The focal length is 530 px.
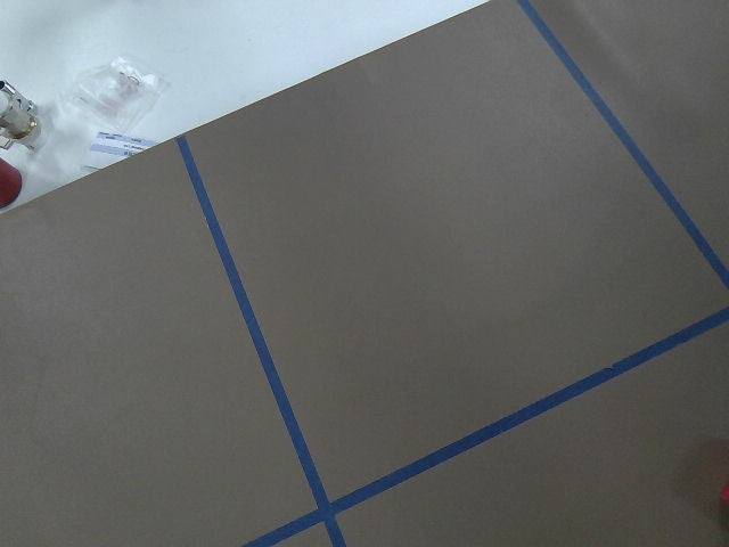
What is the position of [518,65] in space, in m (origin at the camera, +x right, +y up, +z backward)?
(0.163, 0.222, -0.557)

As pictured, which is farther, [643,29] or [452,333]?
[643,29]

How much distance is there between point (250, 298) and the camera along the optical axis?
50.4 cm

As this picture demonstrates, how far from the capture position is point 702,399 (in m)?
0.44

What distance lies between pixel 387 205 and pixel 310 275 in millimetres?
103

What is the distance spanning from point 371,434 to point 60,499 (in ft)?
0.92

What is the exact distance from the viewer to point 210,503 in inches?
17.71

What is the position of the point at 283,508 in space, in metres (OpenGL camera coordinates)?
(-0.068, -0.196, -0.444)

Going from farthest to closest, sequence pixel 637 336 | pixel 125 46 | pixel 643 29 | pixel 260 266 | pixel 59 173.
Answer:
pixel 125 46 > pixel 59 173 > pixel 643 29 > pixel 260 266 > pixel 637 336

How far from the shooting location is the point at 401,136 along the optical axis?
54.3 cm

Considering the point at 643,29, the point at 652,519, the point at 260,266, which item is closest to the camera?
the point at 652,519

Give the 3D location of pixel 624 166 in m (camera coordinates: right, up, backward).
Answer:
(0.252, 0.105, -0.511)

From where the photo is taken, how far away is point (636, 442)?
17.14 inches

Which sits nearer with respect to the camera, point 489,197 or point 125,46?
point 489,197

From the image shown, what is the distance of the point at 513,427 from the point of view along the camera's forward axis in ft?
1.47

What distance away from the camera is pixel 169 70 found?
2.242ft

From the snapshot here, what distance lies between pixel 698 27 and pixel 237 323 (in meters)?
0.56

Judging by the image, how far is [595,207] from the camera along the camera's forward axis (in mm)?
501

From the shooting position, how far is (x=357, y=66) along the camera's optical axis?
0.58 meters

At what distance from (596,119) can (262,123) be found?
34.2 centimetres

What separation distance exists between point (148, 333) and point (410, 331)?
24.8 centimetres

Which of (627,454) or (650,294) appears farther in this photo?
(650,294)

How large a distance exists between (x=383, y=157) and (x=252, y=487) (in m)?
0.33
